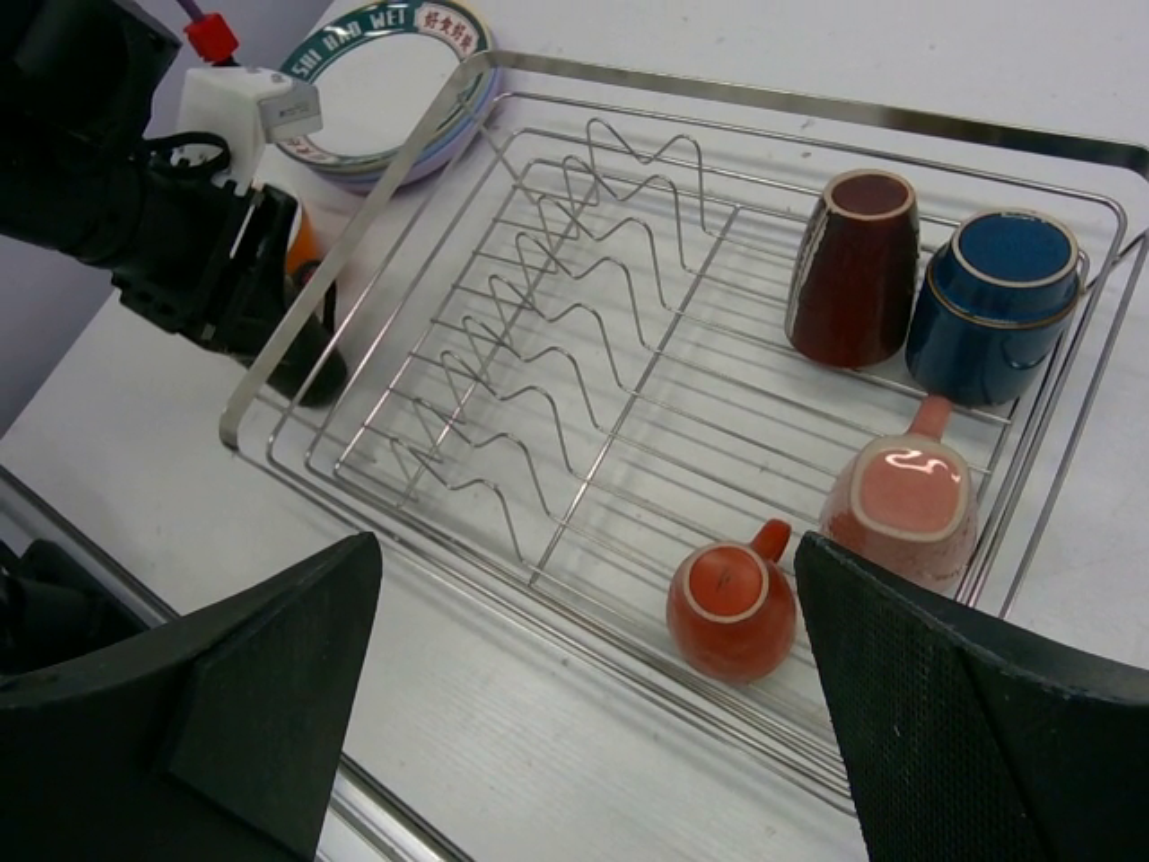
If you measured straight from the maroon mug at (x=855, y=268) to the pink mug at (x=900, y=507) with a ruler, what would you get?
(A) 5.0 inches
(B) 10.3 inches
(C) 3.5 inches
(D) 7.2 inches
A

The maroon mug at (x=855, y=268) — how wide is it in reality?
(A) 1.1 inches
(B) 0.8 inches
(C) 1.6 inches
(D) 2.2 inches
D

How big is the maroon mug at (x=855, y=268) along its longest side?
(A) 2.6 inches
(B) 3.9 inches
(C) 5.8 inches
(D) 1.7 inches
B

